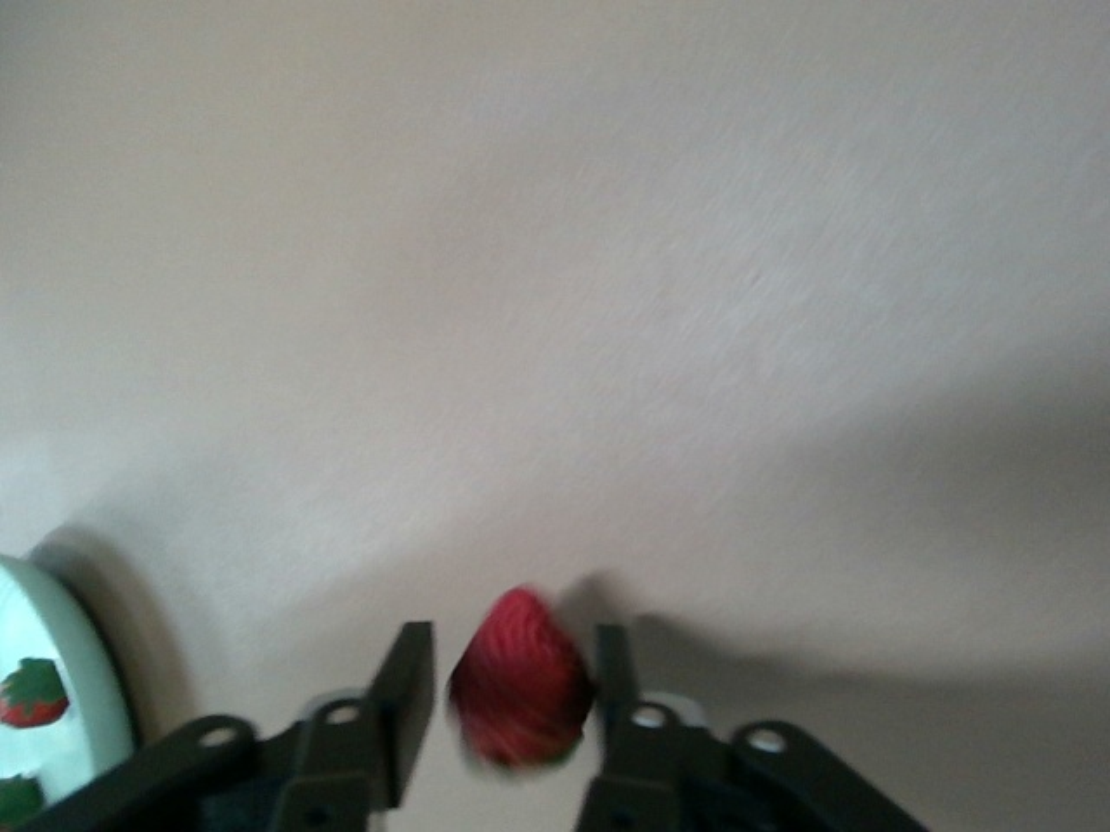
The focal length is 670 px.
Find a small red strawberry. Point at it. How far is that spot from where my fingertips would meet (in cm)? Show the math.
Where the fingertips would meet: pixel (515, 662), depth ≈ 16.4 cm
Small red strawberry: pixel (519, 678), depth ≈ 14.3 cm
Forward = object depth - fingertip depth = 14.3 - 16.4 = -2.1 cm
Right of the fingertips ≈ 0.2 cm
Down from the fingertips ≈ -0.4 cm
Distance = √(forward² + right² + down²) = √((-2.1)² + 0.2² + (-0.4)²) = 2.1 cm
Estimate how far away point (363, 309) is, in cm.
21.6
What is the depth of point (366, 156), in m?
0.210
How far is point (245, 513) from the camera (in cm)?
25.9
